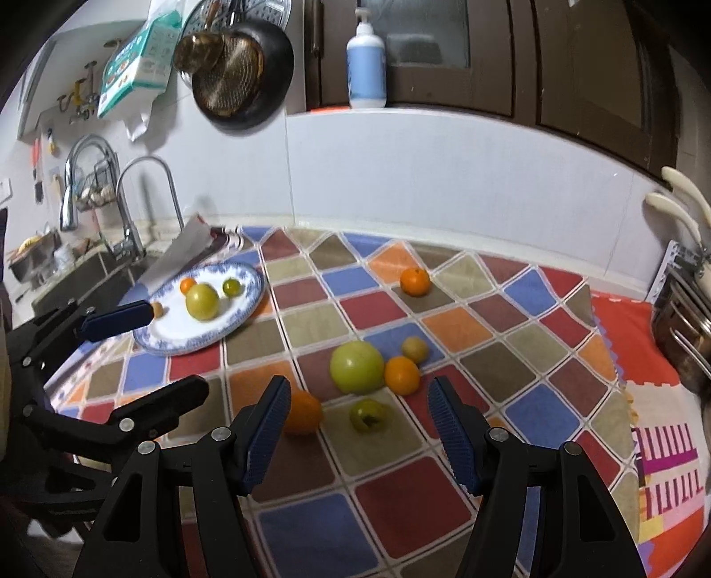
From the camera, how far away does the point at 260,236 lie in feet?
1.606

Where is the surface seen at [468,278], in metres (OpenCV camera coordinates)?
(0.164, -0.041, 0.390)

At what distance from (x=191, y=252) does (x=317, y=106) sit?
1.256 ft

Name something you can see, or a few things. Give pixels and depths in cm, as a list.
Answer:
- orange [302,412]: 19.8 cm
- small green fruit [368,415]: 20.4 cm

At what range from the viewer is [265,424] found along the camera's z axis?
3.27 inches

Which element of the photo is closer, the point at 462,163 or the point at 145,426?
the point at 145,426

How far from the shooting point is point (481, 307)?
34.9 cm

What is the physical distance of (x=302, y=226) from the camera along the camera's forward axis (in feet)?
1.564

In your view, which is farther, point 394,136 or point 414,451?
point 394,136

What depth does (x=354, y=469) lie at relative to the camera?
188 mm

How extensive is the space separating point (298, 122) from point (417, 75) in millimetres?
216

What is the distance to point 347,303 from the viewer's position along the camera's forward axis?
362 millimetres

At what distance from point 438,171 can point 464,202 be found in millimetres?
62

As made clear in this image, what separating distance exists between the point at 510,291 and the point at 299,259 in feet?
1.150

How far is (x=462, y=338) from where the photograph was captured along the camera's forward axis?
303 millimetres

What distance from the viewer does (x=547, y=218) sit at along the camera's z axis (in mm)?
341

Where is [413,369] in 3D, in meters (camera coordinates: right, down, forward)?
(0.049, 0.056, 0.237)
